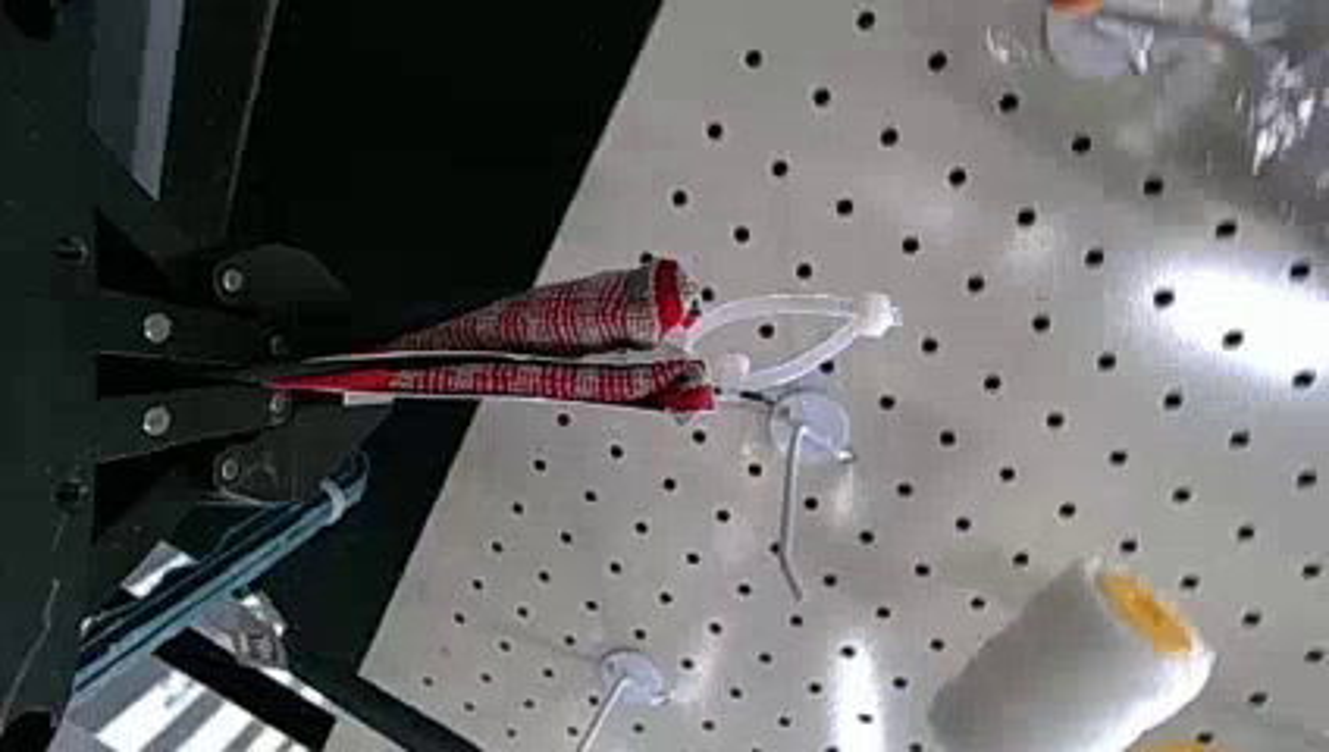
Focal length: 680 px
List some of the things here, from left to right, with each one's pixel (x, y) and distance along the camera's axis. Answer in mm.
- white pegboard hook: [631, 678], 355 mm
- white pegboard hook: [810, 427], 287 mm
- white paint roller: [1098, 659], 188 mm

